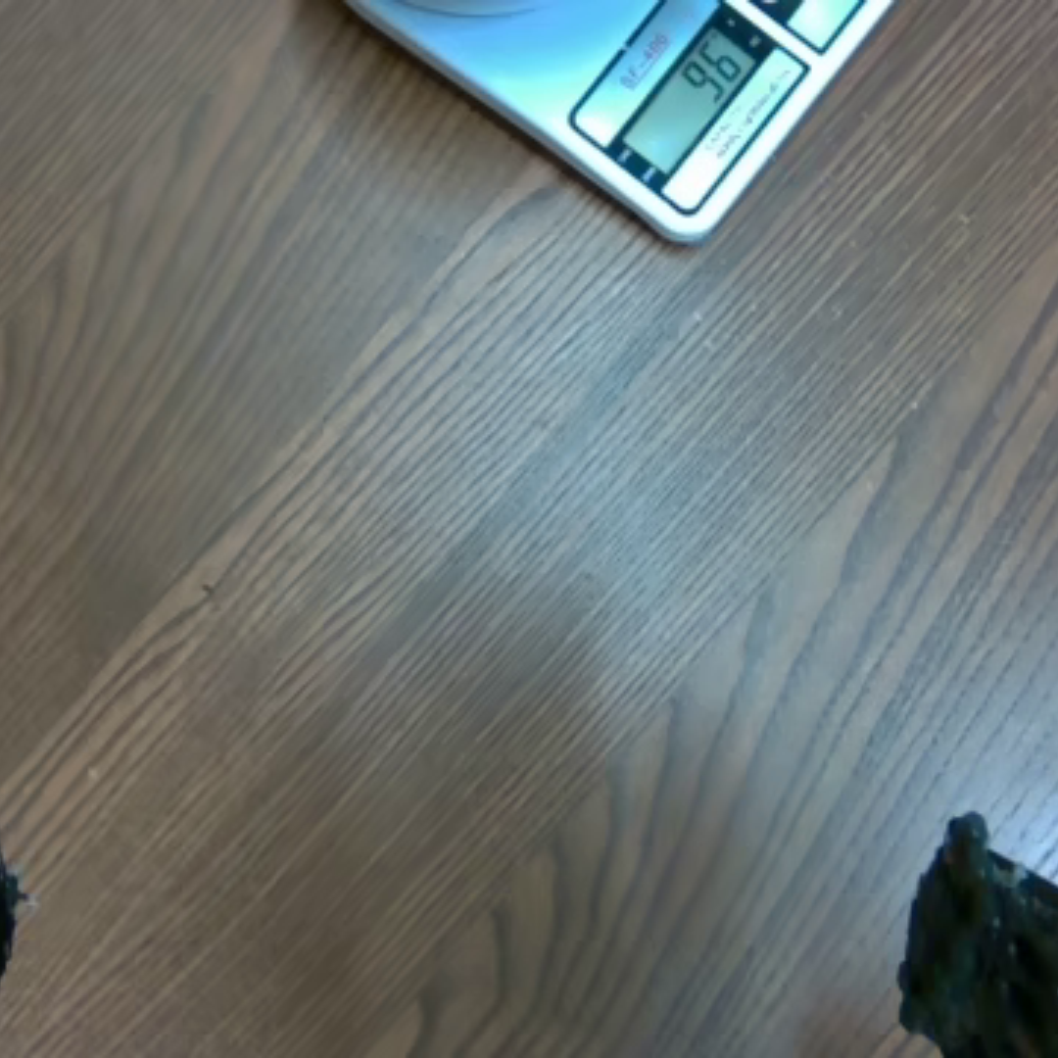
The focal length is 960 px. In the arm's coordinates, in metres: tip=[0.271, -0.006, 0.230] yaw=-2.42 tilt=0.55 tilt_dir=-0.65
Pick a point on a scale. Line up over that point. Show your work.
Scale: at (662, 89)
Spot straight below the gripper: (548, 688)
Error right in the picture ≈ 0.038 m
Error up in the picture ≈ 0.207 m
Picture right, in the arm's axes = (cos(yaw), sin(yaw)) = (cos(-2.42), sin(-2.42)) = (-0.751, -0.661)
Picture up, in the arm's axes = (-sin(yaw), cos(yaw)) = (0.661, -0.751)
Move = error right * picture right + error up * picture up = 0.038 * (-0.751, -0.661) + 0.207 * (0.661, -0.751) = (0.108, -0.181) m
Goal = tip + move = (0.271, -0.006) + (0.108, -0.181) = (0.379, -0.187) m
Distance to move = sqrt(0.108^2 + (-0.181)^2) = 0.211 m
Lined up before the move (within 0.02 m)? 0.211 >= 0.02, so no
